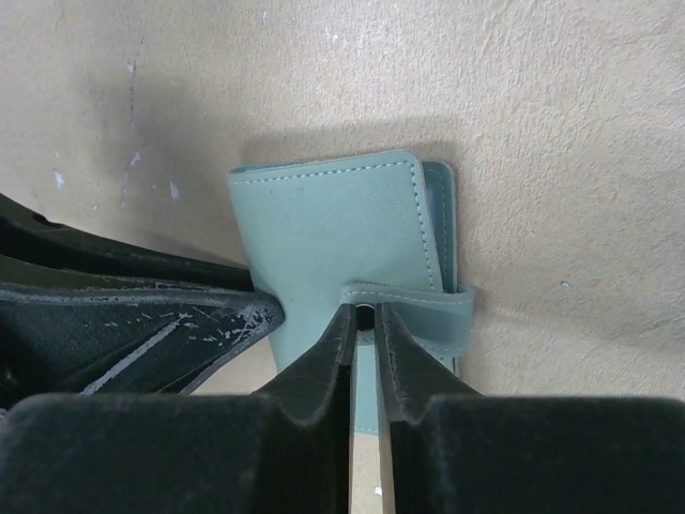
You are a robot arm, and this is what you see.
Judging by depth only, is the spot at (290, 333) nearer to the viewer than the spot at (386, 194)?
Answer: No.
Judging by depth only, is the spot at (295, 29) nearer to the viewer than the spot at (45, 119)?
Answer: Yes.
Judging by depth only, is the spot at (474, 90) nearer to the viewer than the spot at (203, 348)?
Answer: Yes.
So how far away from us is the spot at (436, 108) in this picture? Reply in plain English.
Answer: 0.135 m from the camera.
